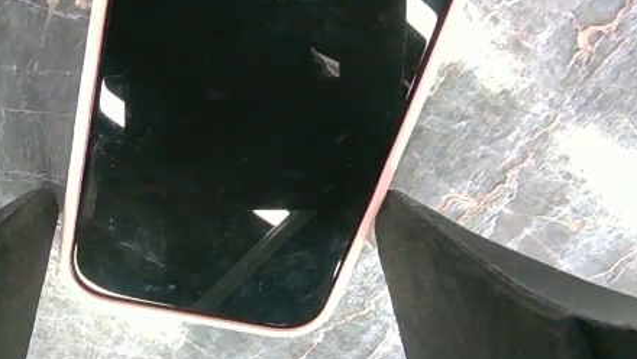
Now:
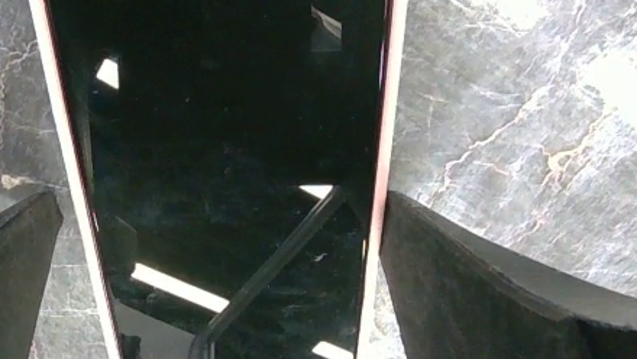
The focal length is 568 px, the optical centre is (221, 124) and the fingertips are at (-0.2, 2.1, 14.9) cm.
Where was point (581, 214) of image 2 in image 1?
[606, 111]
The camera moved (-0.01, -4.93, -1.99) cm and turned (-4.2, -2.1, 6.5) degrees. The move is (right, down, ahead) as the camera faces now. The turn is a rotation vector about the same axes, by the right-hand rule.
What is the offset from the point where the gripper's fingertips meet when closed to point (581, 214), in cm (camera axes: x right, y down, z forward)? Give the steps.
Same point in image 1: (606, 111)
Lens distortion: small
With the camera's turn undone = (606, 111) rotated by (4.2, 2.1, -6.5) degrees = (634, 22)
Shift in y = 22 - 214 = -192 px
Pixels from centre = 22 - 124 = -102 px
Depth = (focal length × move down - pixels from centre × move ahead) / shift = (568 × (-4.93) - (-102) × (-1.99)) / (-192) = (-2800.24 - 202.98) / (-192) = -3003.22 / (-192) = 15.6 cm
Right of the camera = (x - centre x) × depth / focal length = (581 - 221) × 15.6 / 568 = 9.9 cm
Down from the camera = (y - centre y) × depth / focal length = (214 - 124) × 15.6 / 568 = 2.5 cm
From the fingertips = (right, down, depth) - fingertips = (9.9, 2.5, 15.6) - (-0.2, 2.1, 14.9) = (10.1, 0.4, 0.7) cm
If I closed now, would that point be between the fingertips? no
